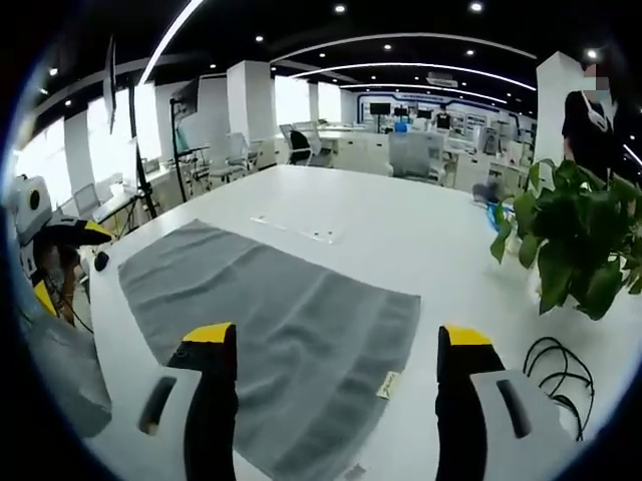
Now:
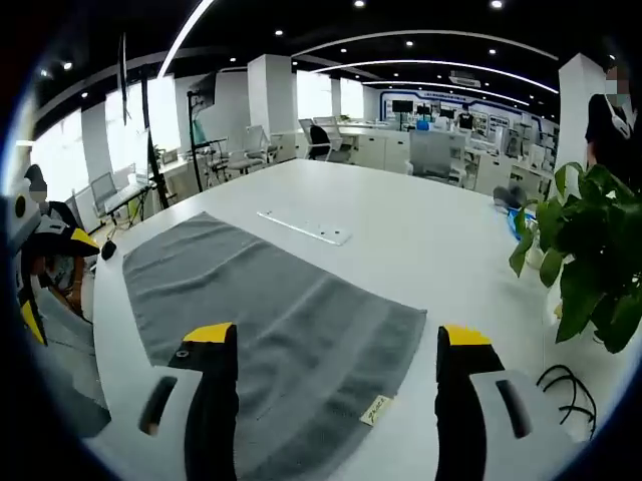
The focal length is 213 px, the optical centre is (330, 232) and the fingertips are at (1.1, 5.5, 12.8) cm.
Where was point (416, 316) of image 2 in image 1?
[411, 301]
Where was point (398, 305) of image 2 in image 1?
[394, 292]
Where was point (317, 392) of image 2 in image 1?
[334, 374]
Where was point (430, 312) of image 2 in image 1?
[424, 296]
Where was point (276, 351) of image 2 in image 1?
[291, 341]
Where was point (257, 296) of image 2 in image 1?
[263, 294]
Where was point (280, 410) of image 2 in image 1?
[302, 395]
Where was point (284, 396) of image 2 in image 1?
[303, 381]
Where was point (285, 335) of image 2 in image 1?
[297, 326]
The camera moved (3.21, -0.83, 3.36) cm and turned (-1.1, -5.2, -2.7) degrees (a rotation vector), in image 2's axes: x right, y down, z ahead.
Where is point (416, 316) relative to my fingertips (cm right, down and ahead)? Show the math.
Same point in image 1: (411, 301)
Lens distortion: too large to triangulate
Estimated depth ≈ 27.7 cm
Right of the camera ≈ 12.6 cm
Down from the camera ≈ 12.4 cm
From the fingertips = (right, down, depth) − fingertips = (12.6, 12.4, 27.7) − (1.1, 5.5, 12.8) = (11.5, 6.9, 14.9) cm
Is that point where the fingertips would close? no
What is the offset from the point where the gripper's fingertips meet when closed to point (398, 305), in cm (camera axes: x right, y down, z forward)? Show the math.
Same point in image 1: (394, 292)
Lens distortion: small
Without the rotation = (394, 292) rotated by (1.1, 5.2, 2.7) degrees = (412, 293)
Shift in x = 412 − 398 = 14 px
Pixels from centre = 412 − 330 = 82 px
Depth = (focal length × move right − pixels from centre × move ahead) ÷ shift = (213 × 3.21 − 82 × 3.36) ÷ 14 = (683.73 − 275.52) ÷ 14 = 408.21 ÷ 14 = 29.2 cm
Right of the camera ≈ 10.1 cm
Down from the camera ≈ 10.8 cm
From the fingertips = (right, down, depth) − fingertips = (10.1, 10.8, 29.2) − (1.1, 5.5, 12.8) = (9.0, 5.3, 16.4) cm
Is that point where the fingertips would close? no
